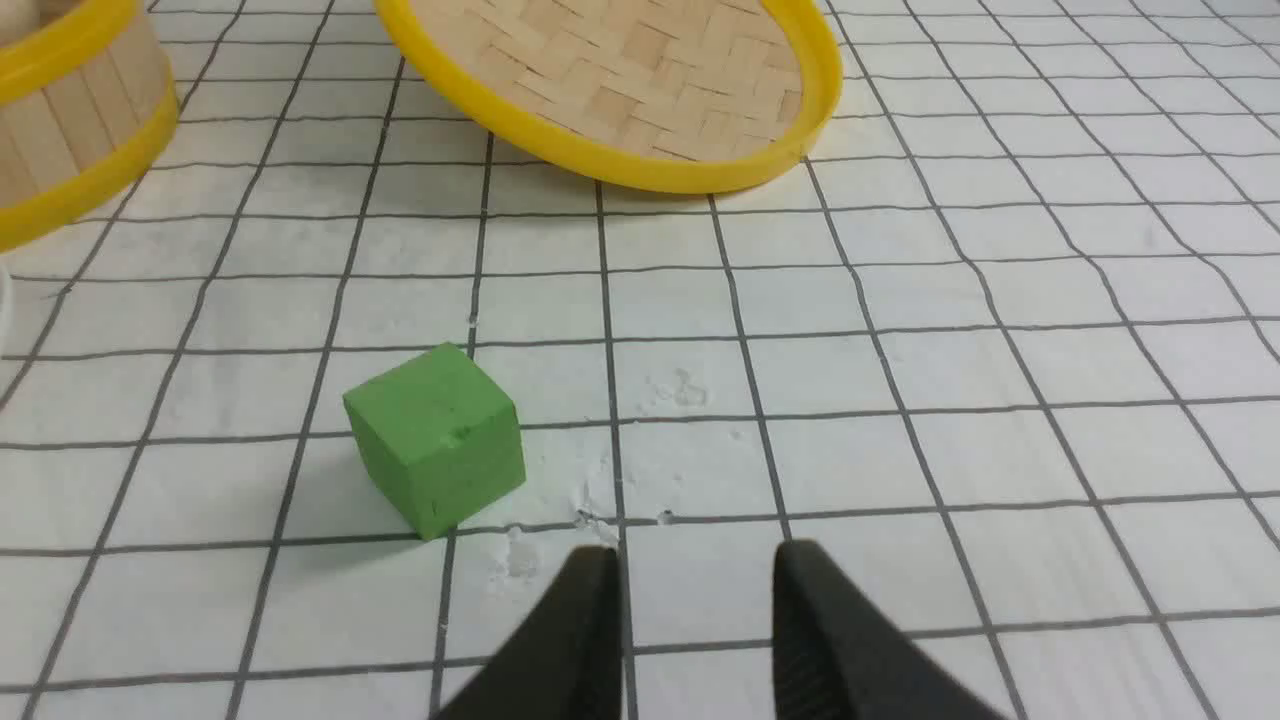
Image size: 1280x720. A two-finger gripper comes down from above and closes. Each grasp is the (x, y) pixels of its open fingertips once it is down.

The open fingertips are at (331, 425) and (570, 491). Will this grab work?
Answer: Yes

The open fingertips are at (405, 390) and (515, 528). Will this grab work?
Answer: Yes

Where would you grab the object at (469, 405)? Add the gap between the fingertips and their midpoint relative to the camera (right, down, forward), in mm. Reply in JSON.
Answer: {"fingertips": [[353, 516], [523, 415]], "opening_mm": 58, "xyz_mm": [-64, 26, 268]}

